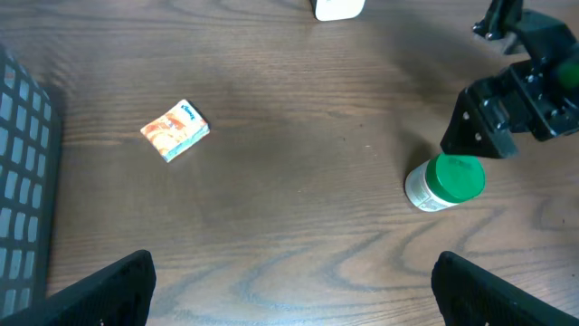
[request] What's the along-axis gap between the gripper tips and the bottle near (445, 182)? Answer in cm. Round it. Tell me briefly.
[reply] Something like 24 centimeters.
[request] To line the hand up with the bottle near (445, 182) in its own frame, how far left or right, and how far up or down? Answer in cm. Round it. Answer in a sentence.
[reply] It's 18 centimeters right and 10 centimeters down in the gripper's frame.
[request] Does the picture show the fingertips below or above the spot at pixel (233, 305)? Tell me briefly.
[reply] The fingertips appear above the spot at pixel (233, 305) in the picture.
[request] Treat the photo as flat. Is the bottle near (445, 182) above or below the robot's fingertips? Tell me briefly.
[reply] The bottle near (445, 182) appears above the robot's fingertips in the photo.
